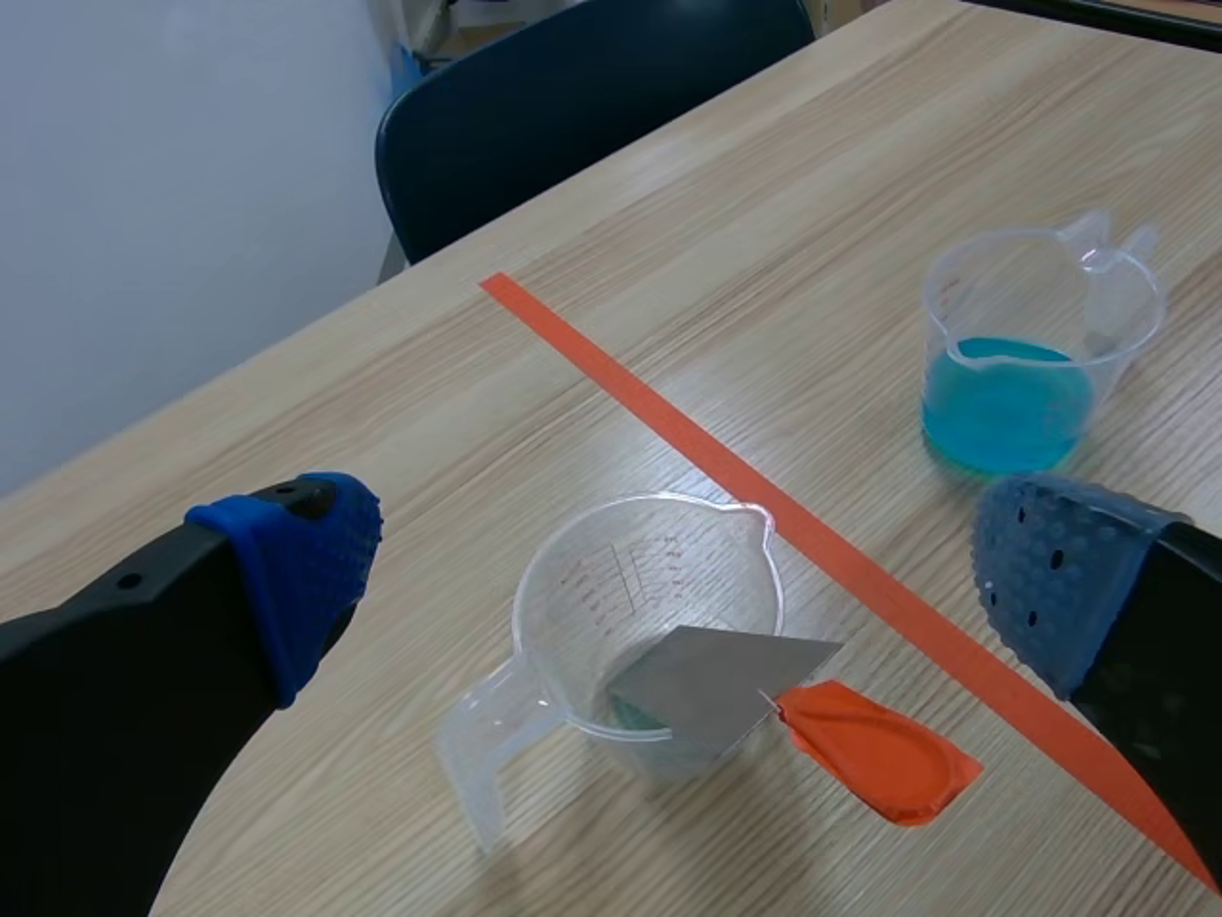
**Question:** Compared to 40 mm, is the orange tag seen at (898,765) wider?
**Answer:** nope

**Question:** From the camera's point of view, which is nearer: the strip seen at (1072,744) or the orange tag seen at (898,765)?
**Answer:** The nearer one is the orange tag.

